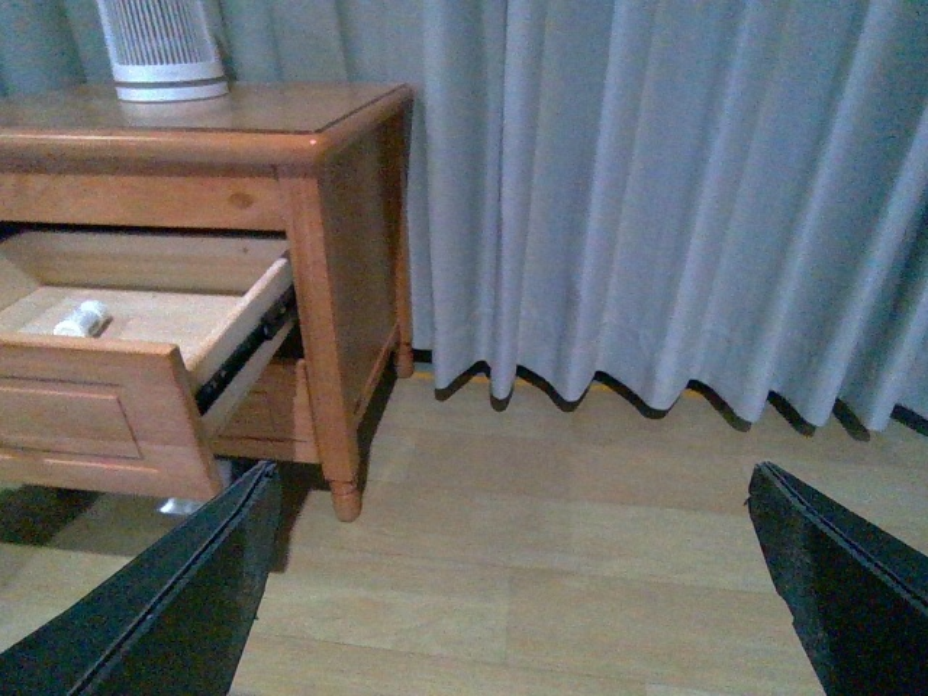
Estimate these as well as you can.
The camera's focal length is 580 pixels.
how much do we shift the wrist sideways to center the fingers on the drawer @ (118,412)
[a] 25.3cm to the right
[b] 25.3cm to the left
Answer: b
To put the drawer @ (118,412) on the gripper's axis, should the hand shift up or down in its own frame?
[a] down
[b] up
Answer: a
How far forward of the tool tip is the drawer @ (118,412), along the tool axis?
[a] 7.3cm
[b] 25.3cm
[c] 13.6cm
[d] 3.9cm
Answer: b
